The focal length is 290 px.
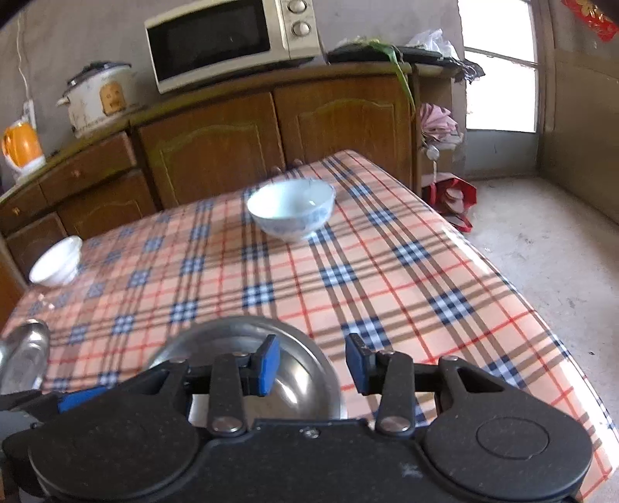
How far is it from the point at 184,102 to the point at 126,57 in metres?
0.67

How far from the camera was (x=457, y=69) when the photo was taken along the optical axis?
1.919ft

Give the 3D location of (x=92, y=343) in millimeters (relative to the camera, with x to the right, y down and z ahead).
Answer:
(-305, 99, 311)

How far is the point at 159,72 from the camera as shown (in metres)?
0.57

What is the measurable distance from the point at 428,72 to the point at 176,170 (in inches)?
29.46

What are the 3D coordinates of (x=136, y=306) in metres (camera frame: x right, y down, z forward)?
(-0.249, 0.049, 0.359)

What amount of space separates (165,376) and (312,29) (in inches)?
32.75

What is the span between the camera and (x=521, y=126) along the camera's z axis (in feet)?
4.54

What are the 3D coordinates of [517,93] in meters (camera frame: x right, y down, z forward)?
(1.336, -1.158, 1.235)

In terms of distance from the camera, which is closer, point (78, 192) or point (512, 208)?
point (78, 192)

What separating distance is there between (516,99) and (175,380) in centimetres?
216.1

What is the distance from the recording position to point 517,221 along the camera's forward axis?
1.13 metres

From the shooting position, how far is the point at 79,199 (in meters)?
0.65

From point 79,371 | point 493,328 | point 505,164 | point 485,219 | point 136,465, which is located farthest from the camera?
point 505,164

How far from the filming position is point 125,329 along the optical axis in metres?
0.32

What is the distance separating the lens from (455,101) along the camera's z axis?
3.558 feet

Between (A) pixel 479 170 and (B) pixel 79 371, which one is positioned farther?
(A) pixel 479 170

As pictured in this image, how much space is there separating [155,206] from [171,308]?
0.53m

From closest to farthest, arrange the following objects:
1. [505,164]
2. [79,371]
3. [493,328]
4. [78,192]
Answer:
[493,328]
[79,371]
[78,192]
[505,164]

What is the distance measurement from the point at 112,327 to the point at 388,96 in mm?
794

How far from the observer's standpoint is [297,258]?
39.4cm

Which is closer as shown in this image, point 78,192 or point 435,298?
point 435,298

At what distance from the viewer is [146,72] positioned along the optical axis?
0.83 metres
